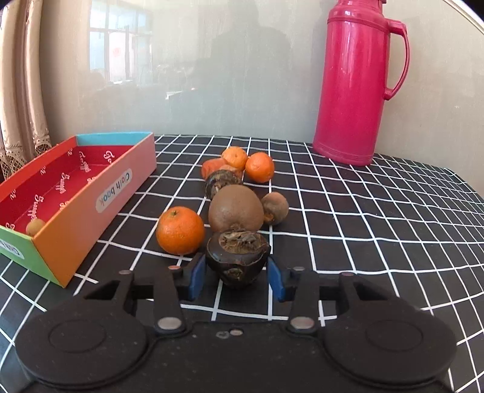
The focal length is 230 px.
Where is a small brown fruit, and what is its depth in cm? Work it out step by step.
Pixel: (275, 209)
Edges: (272, 191), (277, 223)
Size in the image = √((277 − 272)² + (223 − 191)²) = 32 px
Real size ≈ 3.2 cm
Distance from the camera = focal length × real size / size in the image = 230 × 3.2 / 32 = 23.0 cm
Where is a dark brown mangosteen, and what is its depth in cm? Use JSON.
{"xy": [237, 258], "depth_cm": 12.6}
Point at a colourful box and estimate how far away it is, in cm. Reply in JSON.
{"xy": [77, 212], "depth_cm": 15.8}
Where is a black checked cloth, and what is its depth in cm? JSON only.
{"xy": [378, 218], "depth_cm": 24.4}
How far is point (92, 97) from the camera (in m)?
0.47
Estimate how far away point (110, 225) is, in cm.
21.4
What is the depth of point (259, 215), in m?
0.19
